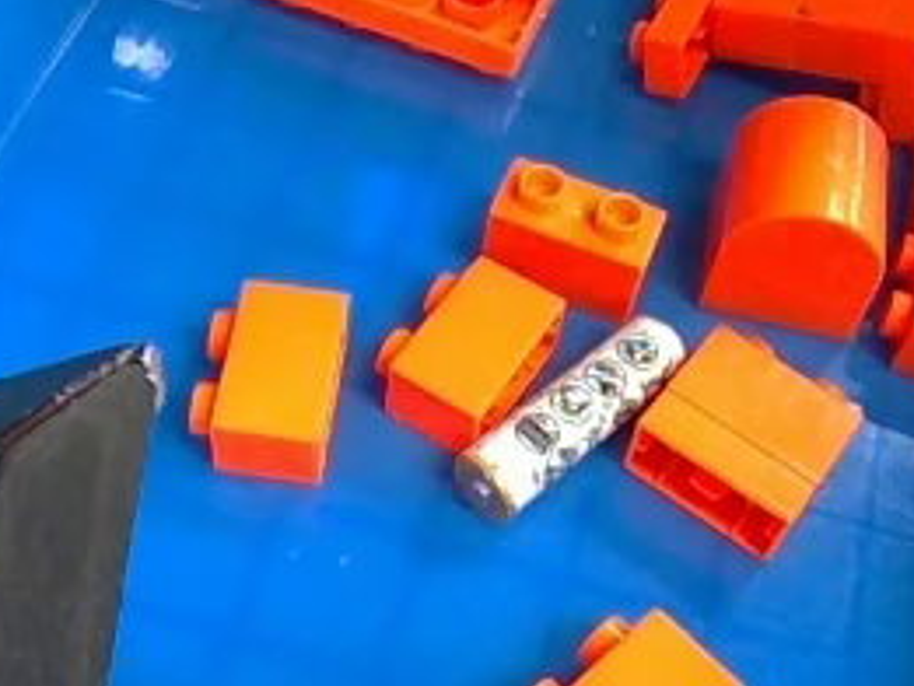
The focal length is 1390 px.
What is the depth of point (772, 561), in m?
0.228
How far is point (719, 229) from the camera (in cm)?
24.9
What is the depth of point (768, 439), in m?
0.225
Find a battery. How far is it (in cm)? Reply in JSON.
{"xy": [604, 390], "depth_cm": 22.9}
